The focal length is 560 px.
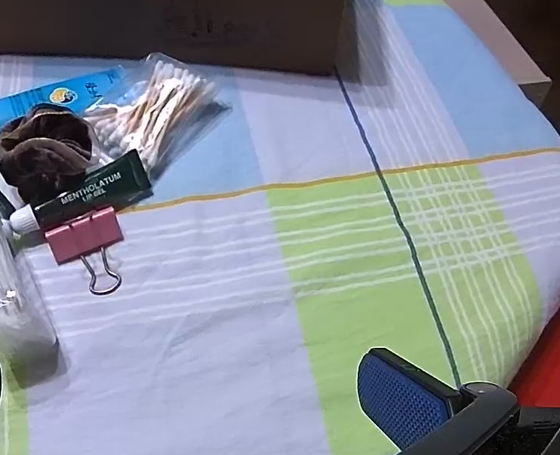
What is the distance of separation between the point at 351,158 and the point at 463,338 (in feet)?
0.44

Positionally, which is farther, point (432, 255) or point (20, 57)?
point (20, 57)

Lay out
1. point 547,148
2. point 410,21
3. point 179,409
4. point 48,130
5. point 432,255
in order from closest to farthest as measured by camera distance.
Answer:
point 179,409 < point 48,130 < point 432,255 < point 547,148 < point 410,21

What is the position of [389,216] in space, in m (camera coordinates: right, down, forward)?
(0.066, -0.007, 0.336)

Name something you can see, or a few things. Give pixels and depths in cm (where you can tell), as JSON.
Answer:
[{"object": "brown scrunchie", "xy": [44, 149], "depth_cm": 27.4}, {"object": "pink binder clip", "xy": [86, 243], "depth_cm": 29.9}, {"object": "bag", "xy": [169, 115], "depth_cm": 33.8}, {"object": "dark green tube", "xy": [93, 190], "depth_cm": 30.4}, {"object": "blue tube", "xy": [44, 103]}]

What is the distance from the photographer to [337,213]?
333mm

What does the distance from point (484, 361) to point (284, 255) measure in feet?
0.42

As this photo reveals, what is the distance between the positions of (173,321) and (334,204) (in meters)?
0.12

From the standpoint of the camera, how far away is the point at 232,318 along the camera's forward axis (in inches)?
11.44

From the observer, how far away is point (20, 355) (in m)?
0.25

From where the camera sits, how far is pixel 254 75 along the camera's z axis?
391 millimetres

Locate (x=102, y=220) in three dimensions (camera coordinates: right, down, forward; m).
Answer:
(-0.097, -0.004, 0.298)

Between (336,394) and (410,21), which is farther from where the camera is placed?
(410,21)

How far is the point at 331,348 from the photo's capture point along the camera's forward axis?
287 mm

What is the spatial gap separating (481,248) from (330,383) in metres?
0.13

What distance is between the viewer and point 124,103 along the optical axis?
1.161 ft

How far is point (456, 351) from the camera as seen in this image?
0.29 metres

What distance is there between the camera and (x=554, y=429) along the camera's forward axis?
8.3cm
